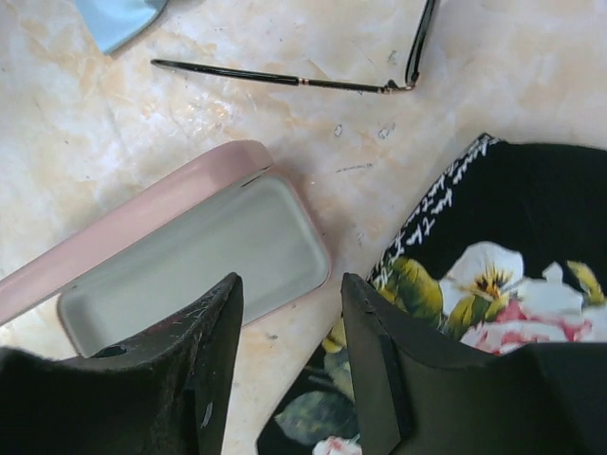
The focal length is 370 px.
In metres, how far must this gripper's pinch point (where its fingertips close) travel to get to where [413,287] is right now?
0.06

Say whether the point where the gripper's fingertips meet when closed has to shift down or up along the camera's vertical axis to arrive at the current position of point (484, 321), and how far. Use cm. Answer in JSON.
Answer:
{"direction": "down", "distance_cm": 2.2}

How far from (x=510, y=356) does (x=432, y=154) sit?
169 mm

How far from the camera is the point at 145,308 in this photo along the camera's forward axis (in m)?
0.23

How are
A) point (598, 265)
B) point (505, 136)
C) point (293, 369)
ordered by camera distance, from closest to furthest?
point (598, 265) < point (505, 136) < point (293, 369)

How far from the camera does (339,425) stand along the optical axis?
0.19m

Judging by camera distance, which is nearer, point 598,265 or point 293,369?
point 598,265

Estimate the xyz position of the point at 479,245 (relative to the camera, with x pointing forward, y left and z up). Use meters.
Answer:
(0.167, -0.079, -0.007)

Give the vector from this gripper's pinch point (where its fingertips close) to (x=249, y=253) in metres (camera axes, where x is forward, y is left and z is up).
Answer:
(0.064, 0.027, 0.007)

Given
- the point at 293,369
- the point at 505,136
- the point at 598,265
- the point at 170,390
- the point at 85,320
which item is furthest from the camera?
the point at 85,320

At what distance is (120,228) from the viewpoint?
134 mm

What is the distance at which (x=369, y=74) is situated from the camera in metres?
0.20

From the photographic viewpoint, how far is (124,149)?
0.22 meters

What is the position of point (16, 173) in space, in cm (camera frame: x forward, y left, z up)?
(23.5, 18.3, 3.6)

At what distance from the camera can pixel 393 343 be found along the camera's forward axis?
7.9cm

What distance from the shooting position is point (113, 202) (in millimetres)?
225

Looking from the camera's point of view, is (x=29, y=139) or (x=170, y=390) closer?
(x=170, y=390)

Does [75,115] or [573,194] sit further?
[75,115]

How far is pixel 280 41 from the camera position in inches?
7.96

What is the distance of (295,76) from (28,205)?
18.7 centimetres

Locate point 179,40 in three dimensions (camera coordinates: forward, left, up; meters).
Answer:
(0.211, 0.071, 0.109)

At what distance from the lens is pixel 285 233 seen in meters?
0.21

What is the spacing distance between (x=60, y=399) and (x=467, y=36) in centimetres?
21.8

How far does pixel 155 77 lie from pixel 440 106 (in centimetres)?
16.1

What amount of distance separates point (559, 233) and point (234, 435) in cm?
20.3

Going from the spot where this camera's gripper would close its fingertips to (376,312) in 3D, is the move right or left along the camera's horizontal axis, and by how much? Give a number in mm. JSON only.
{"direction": "right", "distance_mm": 23}

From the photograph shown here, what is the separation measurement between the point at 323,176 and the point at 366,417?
0.430 feet
